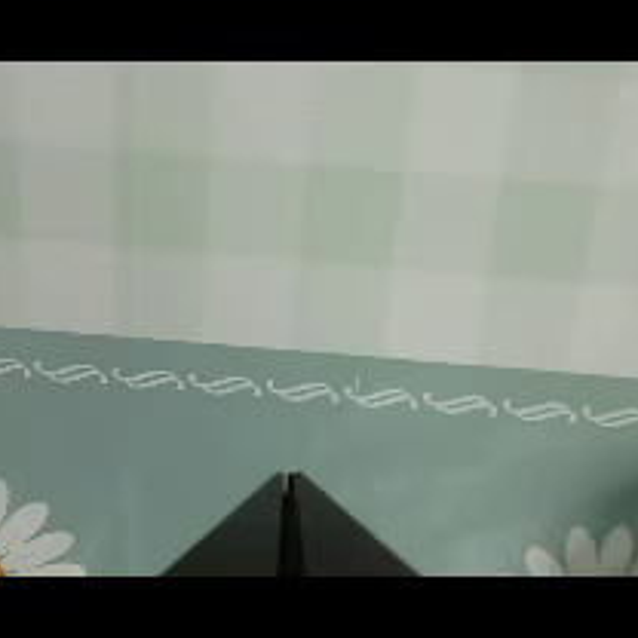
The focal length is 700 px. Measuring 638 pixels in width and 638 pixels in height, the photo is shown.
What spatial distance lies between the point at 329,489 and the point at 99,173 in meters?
0.18

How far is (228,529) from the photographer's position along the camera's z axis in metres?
0.15

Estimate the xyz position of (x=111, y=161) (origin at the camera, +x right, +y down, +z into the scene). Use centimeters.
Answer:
(-8.9, -6.8, 30.1)

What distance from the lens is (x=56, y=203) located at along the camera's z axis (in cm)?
30.4

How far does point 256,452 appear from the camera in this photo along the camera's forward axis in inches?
13.25

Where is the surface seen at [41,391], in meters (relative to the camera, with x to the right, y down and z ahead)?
(-0.132, 0.034, 0.327)

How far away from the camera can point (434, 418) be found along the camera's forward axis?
1.087 feet

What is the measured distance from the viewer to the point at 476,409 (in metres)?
0.33

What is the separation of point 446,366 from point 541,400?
0.05 meters

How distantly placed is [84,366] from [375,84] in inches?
7.08

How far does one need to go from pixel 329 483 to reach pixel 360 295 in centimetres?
9.5

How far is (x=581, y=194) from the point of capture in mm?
308

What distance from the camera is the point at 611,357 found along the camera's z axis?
325 millimetres

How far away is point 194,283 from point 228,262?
18 millimetres

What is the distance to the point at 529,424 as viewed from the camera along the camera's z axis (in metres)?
0.33

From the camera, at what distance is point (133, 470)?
0.34 meters

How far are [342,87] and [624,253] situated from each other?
140mm

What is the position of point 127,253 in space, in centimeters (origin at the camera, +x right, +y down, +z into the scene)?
(-8.5, -2.9, 31.0)
